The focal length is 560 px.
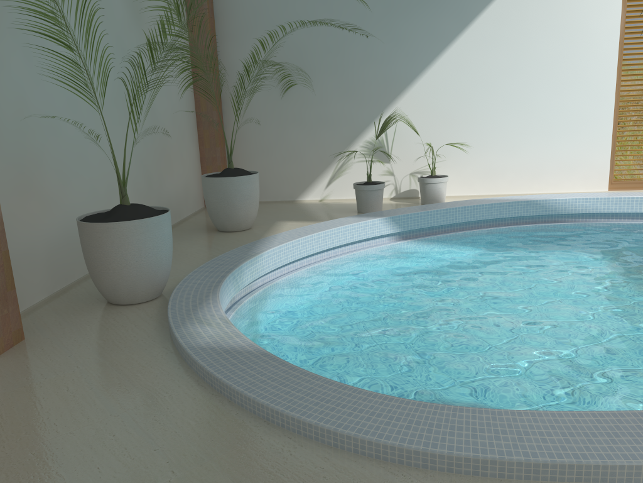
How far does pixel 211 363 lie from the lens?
288 cm

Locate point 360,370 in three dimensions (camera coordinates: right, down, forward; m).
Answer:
(0.24, 0.80, 3.47)

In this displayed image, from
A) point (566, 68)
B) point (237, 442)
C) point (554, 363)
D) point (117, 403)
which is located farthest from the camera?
point (566, 68)

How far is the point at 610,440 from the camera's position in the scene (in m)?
2.09

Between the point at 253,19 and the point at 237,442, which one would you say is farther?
the point at 253,19

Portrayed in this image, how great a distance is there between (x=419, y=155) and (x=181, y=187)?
3.33 meters

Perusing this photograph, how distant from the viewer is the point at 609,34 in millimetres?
7304

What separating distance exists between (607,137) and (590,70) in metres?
0.94

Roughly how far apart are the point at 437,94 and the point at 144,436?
648cm

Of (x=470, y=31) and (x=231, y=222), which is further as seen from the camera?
(x=470, y=31)

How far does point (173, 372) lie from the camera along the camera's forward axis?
2980 mm

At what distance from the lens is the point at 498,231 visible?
274 inches

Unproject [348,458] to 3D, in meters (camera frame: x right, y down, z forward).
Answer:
(0.10, 0.85, 2.18)

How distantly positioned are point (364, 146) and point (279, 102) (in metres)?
1.37

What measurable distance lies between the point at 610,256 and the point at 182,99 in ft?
17.7

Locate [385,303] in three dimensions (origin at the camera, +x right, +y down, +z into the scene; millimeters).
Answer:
(528, 512, 4610)

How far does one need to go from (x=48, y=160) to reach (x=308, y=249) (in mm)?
2523

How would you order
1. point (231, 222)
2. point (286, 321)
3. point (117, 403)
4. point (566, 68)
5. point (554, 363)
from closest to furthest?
point (117, 403) < point (554, 363) < point (286, 321) < point (231, 222) < point (566, 68)

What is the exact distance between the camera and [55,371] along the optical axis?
3.06 meters

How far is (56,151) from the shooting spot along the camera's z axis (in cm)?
444

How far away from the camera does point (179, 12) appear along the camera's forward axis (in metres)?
3.56

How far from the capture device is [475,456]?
203cm

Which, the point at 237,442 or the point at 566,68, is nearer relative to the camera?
the point at 237,442
